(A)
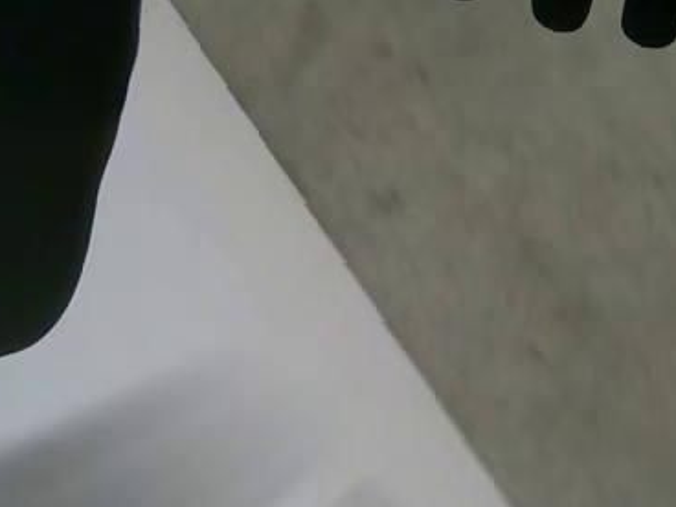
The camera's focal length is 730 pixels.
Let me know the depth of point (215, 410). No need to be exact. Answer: 43cm
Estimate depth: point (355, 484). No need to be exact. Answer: 49cm
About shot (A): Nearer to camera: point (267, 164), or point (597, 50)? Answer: point (597, 50)
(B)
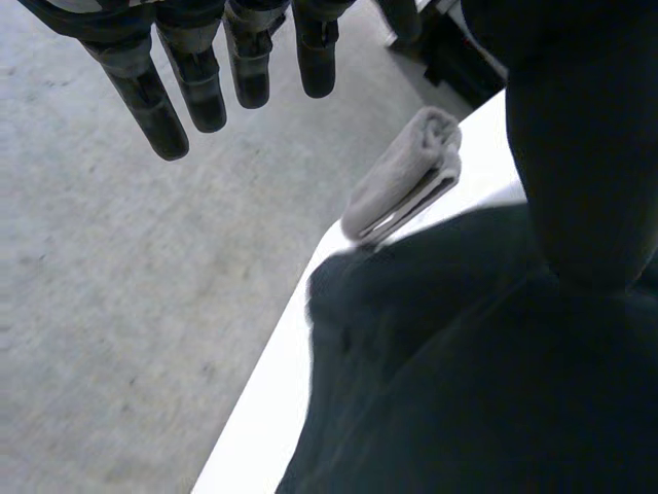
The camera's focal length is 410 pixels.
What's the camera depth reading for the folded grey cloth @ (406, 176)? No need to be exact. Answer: 57cm
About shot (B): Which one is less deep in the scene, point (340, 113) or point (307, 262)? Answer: point (307, 262)
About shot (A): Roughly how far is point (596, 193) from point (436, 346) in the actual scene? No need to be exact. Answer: 21cm
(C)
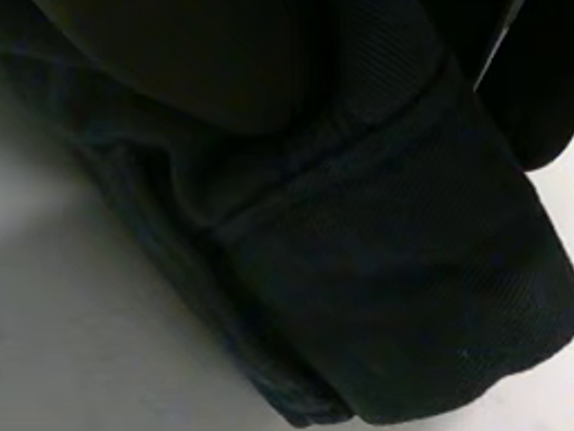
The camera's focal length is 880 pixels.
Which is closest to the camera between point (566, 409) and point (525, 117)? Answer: point (525, 117)
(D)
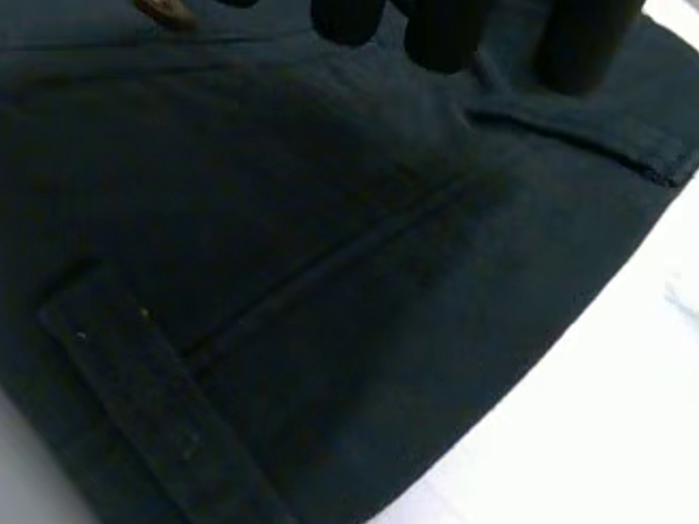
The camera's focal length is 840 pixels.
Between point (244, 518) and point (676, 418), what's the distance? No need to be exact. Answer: 17cm
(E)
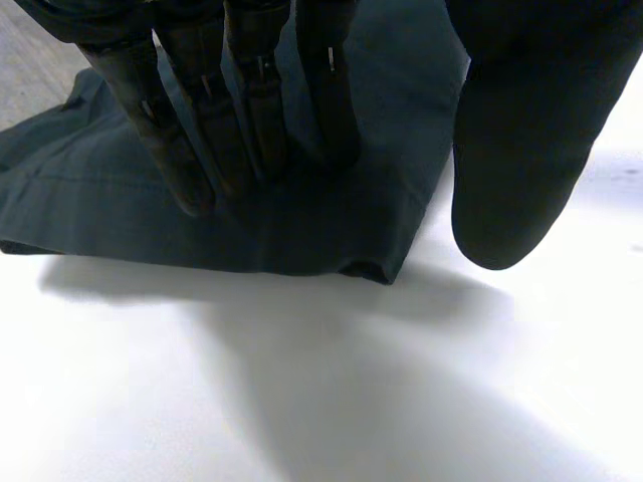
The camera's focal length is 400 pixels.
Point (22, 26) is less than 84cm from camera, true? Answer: yes
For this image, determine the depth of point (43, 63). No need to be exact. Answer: 61cm
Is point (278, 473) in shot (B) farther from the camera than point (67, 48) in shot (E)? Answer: no
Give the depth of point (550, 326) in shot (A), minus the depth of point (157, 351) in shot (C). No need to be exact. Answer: 48cm
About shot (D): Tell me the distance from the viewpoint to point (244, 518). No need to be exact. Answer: 15cm
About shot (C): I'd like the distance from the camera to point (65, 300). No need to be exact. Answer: 17cm
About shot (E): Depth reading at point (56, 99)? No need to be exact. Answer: 64cm
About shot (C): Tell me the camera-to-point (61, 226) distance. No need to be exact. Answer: 18cm
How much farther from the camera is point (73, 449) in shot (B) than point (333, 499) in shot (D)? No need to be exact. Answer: 38cm
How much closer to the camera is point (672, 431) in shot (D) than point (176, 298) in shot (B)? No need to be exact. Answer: 45cm
